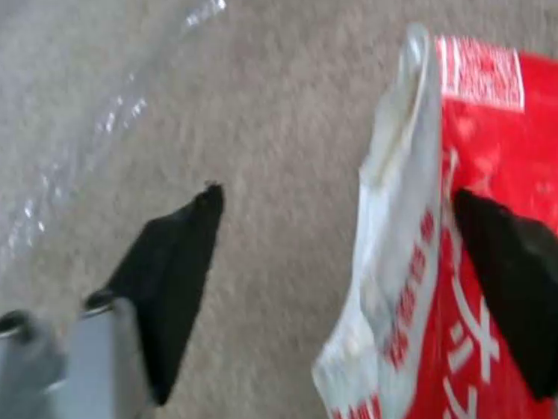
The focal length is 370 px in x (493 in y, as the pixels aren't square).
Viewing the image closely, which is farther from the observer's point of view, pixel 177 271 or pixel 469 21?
pixel 469 21

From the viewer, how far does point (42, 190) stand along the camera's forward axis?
0.27m

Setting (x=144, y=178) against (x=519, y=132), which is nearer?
(x=519, y=132)

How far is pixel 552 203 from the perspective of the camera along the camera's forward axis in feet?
0.42

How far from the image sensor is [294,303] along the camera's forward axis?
17.5 centimetres

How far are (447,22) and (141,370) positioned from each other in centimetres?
19.4

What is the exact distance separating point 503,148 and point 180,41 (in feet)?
0.72

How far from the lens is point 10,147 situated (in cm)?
30.7

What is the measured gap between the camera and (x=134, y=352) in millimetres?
77

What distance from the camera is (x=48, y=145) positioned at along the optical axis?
0.29 metres

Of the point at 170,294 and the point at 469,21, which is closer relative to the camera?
the point at 170,294

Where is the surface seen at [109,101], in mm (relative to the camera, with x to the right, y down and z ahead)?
(-123, -59, 277)

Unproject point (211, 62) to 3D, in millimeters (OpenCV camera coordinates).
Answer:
(-45, -74, 250)

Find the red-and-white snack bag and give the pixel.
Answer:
[490,187]

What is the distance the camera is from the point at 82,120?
0.28m

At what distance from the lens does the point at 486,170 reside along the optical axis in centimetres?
13.4

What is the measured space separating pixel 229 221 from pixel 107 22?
19.6 centimetres

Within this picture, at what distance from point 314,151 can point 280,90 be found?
42 mm
